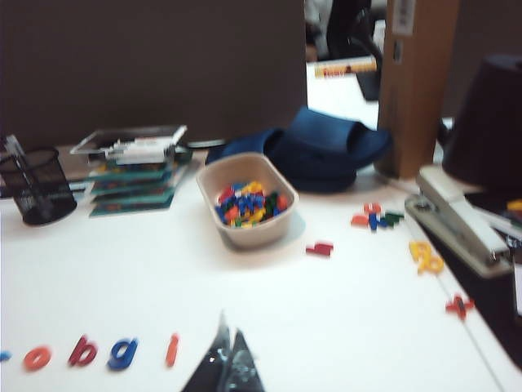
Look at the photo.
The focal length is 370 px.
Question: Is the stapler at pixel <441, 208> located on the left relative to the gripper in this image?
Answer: no

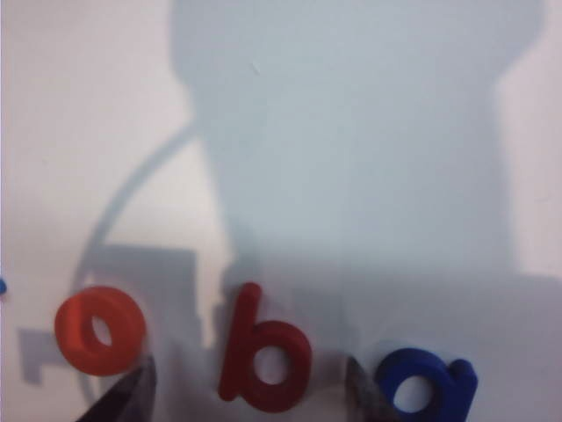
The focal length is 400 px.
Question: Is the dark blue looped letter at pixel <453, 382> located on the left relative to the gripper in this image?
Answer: no

